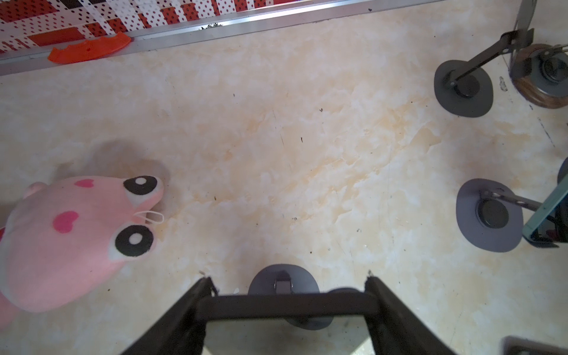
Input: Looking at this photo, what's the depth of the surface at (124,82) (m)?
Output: 0.272 meters
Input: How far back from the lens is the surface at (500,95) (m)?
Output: 0.282 meters
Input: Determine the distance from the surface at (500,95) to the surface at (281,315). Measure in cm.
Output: 40.0 centimeters
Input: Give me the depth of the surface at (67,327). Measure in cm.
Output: 21.6 centimeters
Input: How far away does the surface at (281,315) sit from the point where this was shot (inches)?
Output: 2.6 inches
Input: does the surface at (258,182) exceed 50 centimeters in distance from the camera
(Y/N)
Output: N
